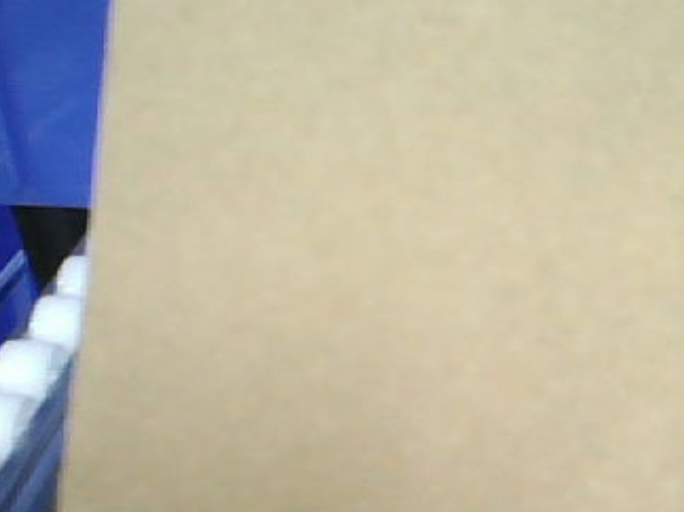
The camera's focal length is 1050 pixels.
depth of the cardboard box at column 407, row 335
Tell me briefly. -> Approximately 8.4 cm.
How far away from the viewer does the spot at pixel column 289, row 504 sit? Tell me briefly. -> 8.2 cm.
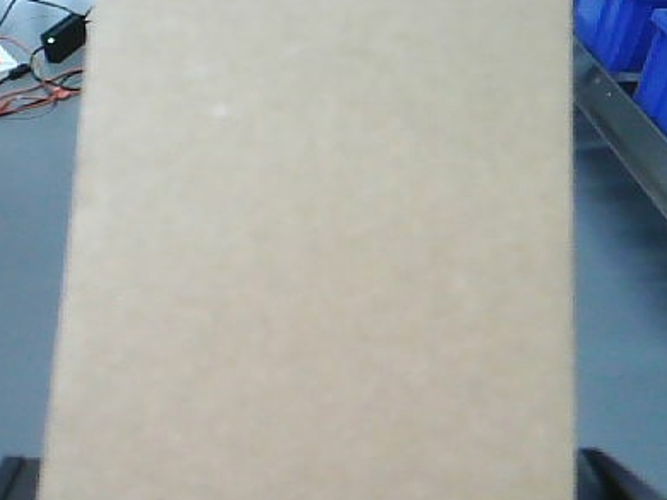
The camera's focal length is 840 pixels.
depth of the cardboard box at column 317, row 290
Tell me briefly. -> Approximately 7.9 cm.
How far away from the viewer does the spot at pixel column 125, row 468 sit? Tell me briefly. -> 7.6 cm.
